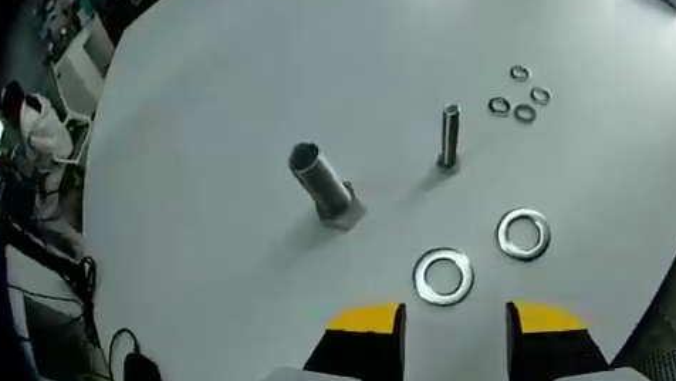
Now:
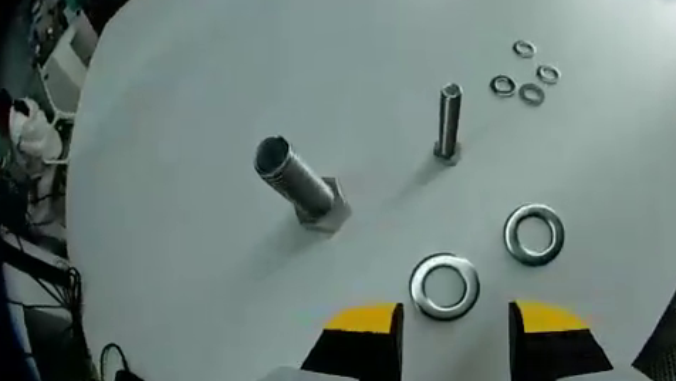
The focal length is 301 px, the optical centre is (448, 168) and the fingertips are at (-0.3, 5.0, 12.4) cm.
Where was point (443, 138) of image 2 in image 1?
[445, 150]
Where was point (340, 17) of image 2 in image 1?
[354, 41]
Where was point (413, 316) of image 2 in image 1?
[415, 303]
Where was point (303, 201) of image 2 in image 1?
[325, 198]
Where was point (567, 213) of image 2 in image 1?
[554, 219]
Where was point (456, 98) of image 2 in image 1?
[455, 116]
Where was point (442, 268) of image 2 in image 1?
[442, 260]
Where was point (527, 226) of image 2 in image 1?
[517, 227]
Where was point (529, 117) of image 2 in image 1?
[522, 133]
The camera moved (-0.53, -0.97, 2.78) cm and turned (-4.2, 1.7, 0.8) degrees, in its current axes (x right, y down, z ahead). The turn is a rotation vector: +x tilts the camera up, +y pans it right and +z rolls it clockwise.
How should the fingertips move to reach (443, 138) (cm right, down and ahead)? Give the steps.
Match in image 1: (445, 150)
Lens distortion: small
Corrected for the turn = (445, 150) rotated by (4.2, -1.7, -0.8) degrees = (436, 128)
Shift in y = 128 − 138 = -10 px
Pixels from centre = 128 − 168 = -40 px
Depth = (focal length × move down − pixels from centre × move ahead) / shift = (301 × (-0.97) − (-40) × 2.78) / (-10) = (-291.97 − (-111.2)) / (-10) = -180.77 / (-10) = 18.1 cm
Right of the camera = (x − centre x) × depth / focal length = (443 − 448) × 18.1 / 301 = -0.3 cm
Down from the camera = (y − centre y) × depth / focal length = (138 − 168) × 18.1 / 301 = -1.8 cm
From the fingertips = (right, down, depth) − fingertips = (-0.3, -1.8, 18.1) − (-0.3, 5.0, 12.4) = (0.0, -6.8, 5.7) cm
Would closing now pinch that exact spot? no
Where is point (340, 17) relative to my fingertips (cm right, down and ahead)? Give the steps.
Match in image 1: (354, 41)
Lens distortion: too large to triangulate
Depth ≈ 25.0 cm
Right of the camera ≈ -10.5 cm
Down from the camera ≈ -14.6 cm
From the fingertips = (right, down, depth) − fingertips = (-10.5, -14.6, 25.0) − (-0.3, 5.0, 12.4) = (-10.2, -19.6, 12.6) cm
Would closing now pinch that exact spot? no
